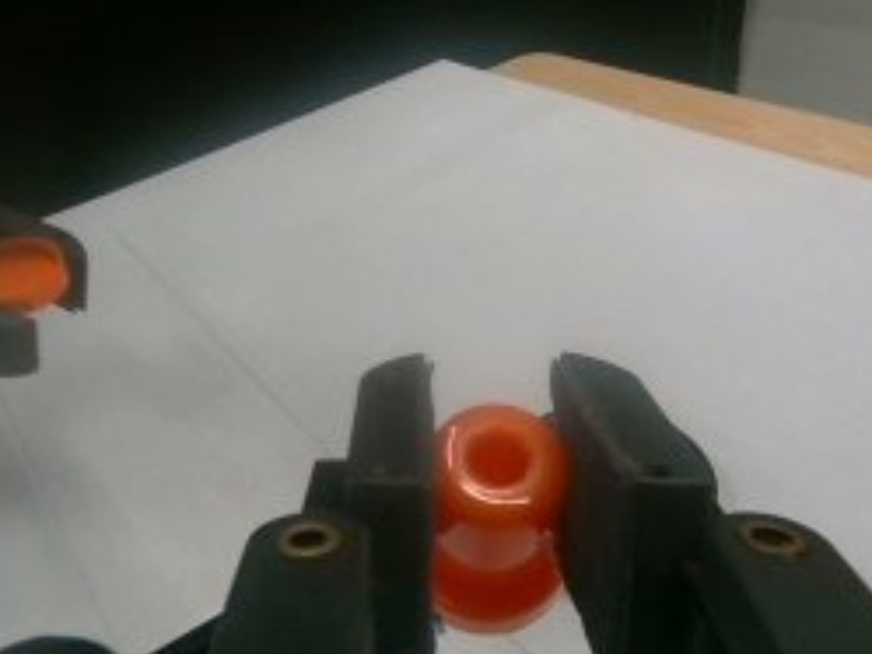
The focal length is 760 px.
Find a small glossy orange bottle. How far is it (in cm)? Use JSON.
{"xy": [502, 456], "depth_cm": 9.4}
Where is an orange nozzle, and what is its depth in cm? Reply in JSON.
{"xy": [15, 278], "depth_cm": 21.2}
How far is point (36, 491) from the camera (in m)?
0.290
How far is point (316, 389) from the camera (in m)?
0.313
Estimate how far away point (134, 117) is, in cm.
54.6
